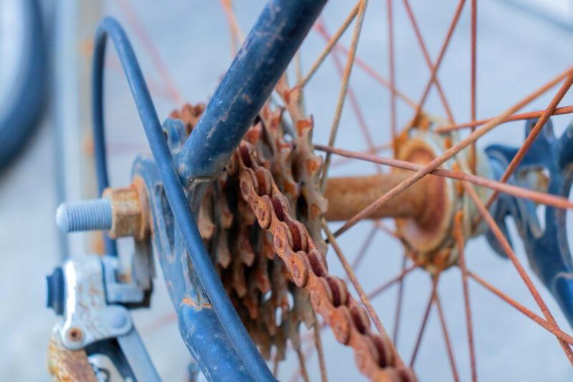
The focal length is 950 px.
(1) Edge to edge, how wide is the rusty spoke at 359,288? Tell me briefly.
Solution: I'd say 0.2 centimeters.
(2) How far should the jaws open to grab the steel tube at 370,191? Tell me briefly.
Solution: Around 1.8 centimeters across.
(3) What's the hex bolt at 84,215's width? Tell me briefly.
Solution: It measures about 1.1 centimeters.
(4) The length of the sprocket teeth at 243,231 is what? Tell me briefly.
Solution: 10.8 centimeters.
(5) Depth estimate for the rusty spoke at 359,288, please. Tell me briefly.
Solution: It's 34.7 centimeters away.
